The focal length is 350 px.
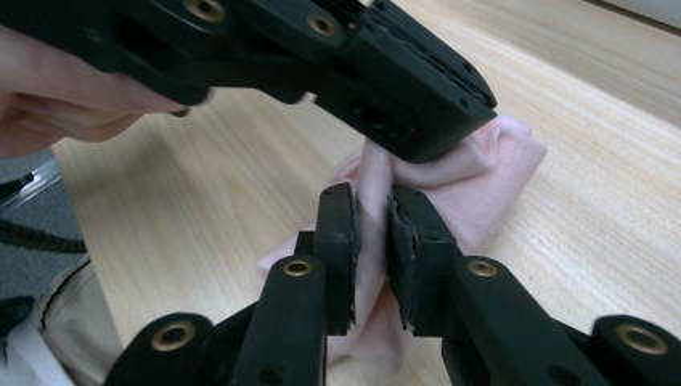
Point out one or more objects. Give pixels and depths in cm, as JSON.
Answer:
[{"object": "cloth", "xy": [490, 183], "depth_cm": 9.2}]

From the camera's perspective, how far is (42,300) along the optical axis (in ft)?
0.810

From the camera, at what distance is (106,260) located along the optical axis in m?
0.149

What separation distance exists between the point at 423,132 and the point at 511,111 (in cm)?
8.1

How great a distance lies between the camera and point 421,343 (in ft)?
0.356

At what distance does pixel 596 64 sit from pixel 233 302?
0.177 meters

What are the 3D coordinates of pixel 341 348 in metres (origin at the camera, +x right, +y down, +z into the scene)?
(0.000, 0.042, 0.095)

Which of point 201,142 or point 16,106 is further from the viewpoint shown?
point 201,142

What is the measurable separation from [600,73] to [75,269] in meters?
0.338

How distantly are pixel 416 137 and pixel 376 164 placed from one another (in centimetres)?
1.2

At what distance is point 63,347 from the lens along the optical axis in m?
0.223

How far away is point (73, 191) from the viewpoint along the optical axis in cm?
17.2

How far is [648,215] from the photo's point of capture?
4.55 inches

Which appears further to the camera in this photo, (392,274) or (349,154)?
(349,154)

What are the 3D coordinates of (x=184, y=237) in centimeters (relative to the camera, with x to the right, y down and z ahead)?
(-6.6, 1.9, 14.7)

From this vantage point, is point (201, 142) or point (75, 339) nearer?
point (201, 142)

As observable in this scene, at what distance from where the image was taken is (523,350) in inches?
1.75

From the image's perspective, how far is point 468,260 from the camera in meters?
0.065
